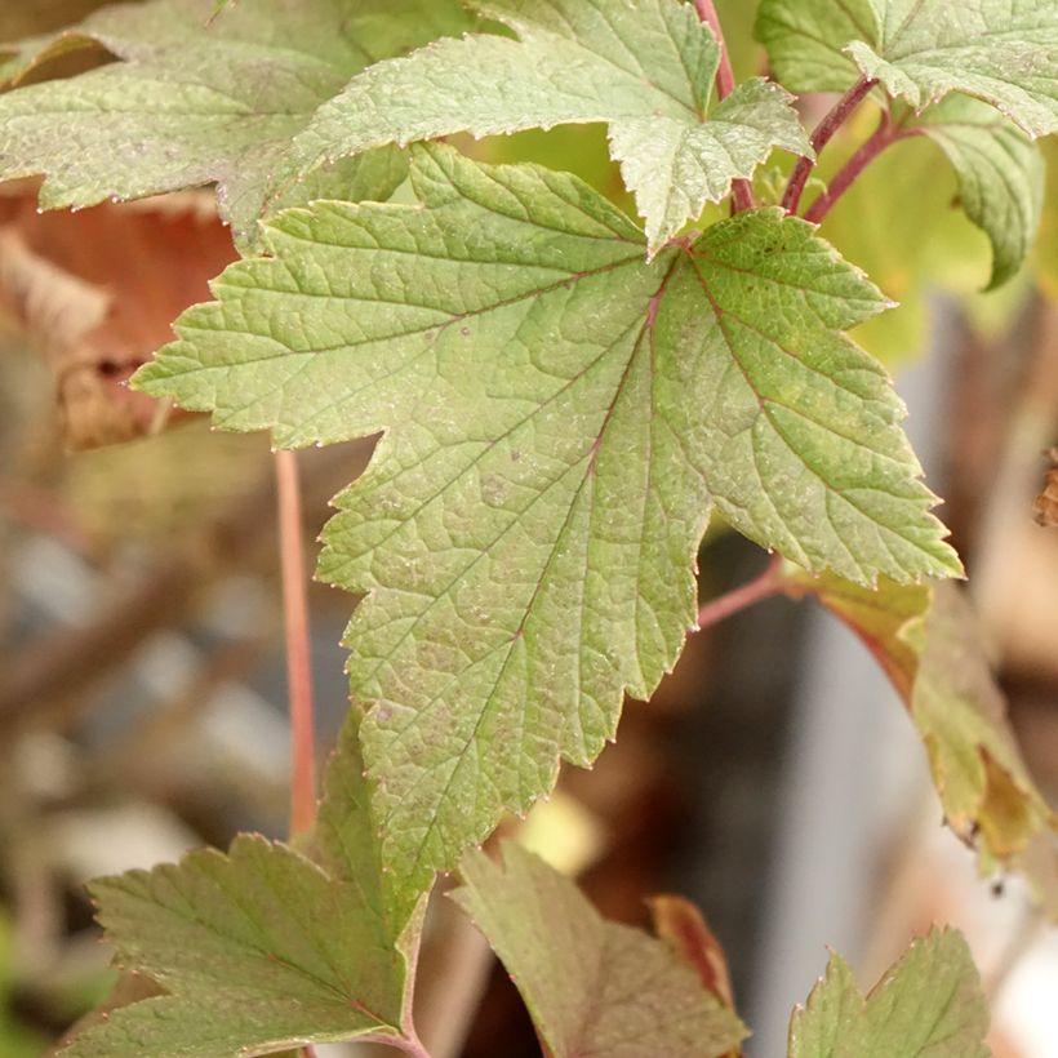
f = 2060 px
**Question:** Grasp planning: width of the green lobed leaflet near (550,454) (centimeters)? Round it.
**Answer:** 6 cm

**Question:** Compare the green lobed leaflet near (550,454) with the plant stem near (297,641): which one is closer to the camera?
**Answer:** the green lobed leaflet

